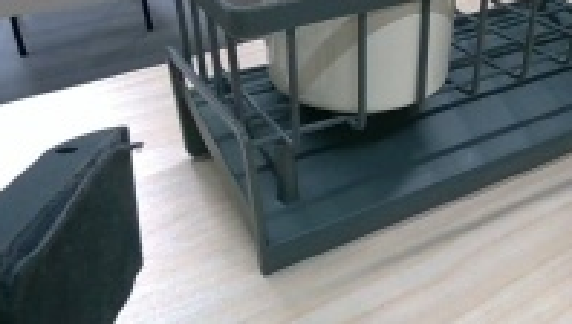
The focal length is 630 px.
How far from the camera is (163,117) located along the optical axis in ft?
1.157

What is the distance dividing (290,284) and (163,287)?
0.156 ft

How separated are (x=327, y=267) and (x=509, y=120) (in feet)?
0.381

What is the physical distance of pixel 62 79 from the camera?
1847mm

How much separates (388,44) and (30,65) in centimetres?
192.6

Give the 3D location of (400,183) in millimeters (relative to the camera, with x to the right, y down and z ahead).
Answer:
(47, 9, 258)

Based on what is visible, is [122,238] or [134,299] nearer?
[122,238]

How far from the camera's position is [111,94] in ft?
1.255

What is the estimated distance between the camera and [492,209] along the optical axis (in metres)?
0.265

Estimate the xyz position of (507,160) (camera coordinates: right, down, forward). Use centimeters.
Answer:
(9.9, -0.1, 27.5)

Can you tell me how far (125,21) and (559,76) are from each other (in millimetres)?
2085

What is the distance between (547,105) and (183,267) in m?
0.186

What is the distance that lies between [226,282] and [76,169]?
0.527 ft

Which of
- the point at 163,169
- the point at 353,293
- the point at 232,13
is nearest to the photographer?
the point at 232,13

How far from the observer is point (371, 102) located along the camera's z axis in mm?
240

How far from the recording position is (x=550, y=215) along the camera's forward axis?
25.8 centimetres

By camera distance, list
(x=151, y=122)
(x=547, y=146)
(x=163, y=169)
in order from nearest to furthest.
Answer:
(x=547, y=146)
(x=163, y=169)
(x=151, y=122)

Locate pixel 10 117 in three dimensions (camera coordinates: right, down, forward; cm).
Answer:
(-15.6, -2.6, 36.5)

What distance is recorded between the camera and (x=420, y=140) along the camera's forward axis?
0.903ft

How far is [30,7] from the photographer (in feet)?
4.673

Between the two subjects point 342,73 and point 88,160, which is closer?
point 88,160

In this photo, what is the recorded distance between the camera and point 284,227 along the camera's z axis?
241mm

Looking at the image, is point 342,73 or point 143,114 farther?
point 143,114
